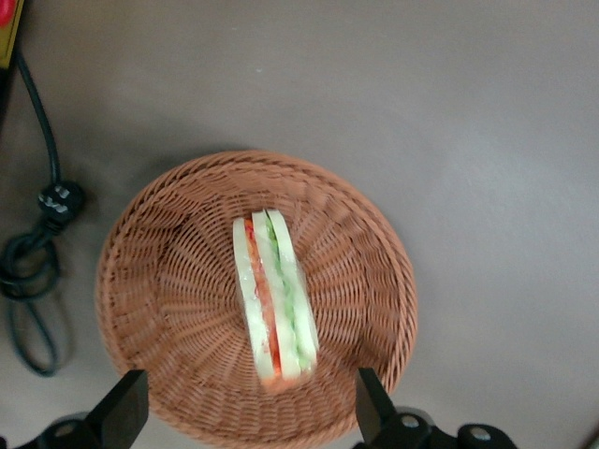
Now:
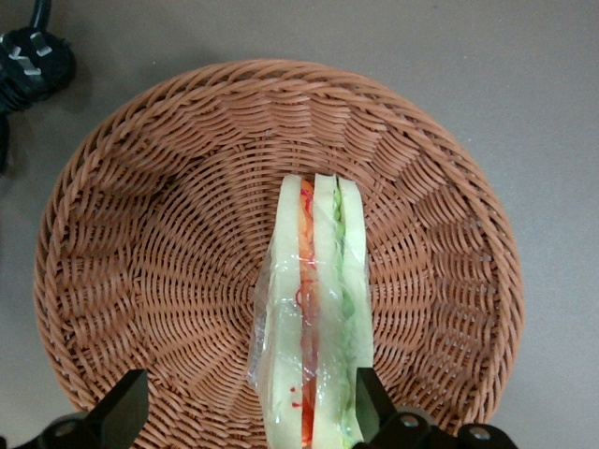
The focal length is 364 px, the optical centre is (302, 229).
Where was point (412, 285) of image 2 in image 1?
[344, 262]
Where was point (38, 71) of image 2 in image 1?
[65, 208]
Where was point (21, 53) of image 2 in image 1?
[53, 201]
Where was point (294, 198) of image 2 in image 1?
[242, 234]
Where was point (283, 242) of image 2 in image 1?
[241, 263]
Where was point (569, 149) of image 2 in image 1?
[414, 139]
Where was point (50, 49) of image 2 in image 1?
[67, 191]
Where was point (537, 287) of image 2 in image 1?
[432, 235]
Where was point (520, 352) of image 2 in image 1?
[440, 283]
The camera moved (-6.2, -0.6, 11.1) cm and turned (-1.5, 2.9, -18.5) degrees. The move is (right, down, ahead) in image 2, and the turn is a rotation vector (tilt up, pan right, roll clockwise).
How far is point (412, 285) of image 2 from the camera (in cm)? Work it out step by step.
In image 1: (344, 262)
Lens distortion: small
Corrected for the turn = (344, 262) rotated by (1.5, -2.9, 18.5) degrees = (315, 261)
Parallax in x = 315 - 412 = -97 px
Pixels from centre = 315 - 302 = 13 px
Depth = (focal length * move right - pixels from centre * move ahead) / parallax = (364 * (-6.2) - 13 * 11.1) / (-97) = (-2256.8 - 144.3) / (-97) = -2401.1 / (-97) = 24.8 cm
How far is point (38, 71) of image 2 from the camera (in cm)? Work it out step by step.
In image 1: (65, 208)
Lens distortion: small
Corrected for the turn = (65, 208) rotated by (1.5, -2.9, 18.5) degrees = (58, 118)
Parallax in y = 118 - 71 = 47 px
Pixels from centre = 118 - 229 = -111 px
Depth = (focal length * move down - pixels from centre * move ahead) / parallax = (364 * (-0.6) - (-111) * 11.1) / 47 = (-218.4 - (-1232.1)) / 47 = 1013.7 / 47 = 21.6 cm
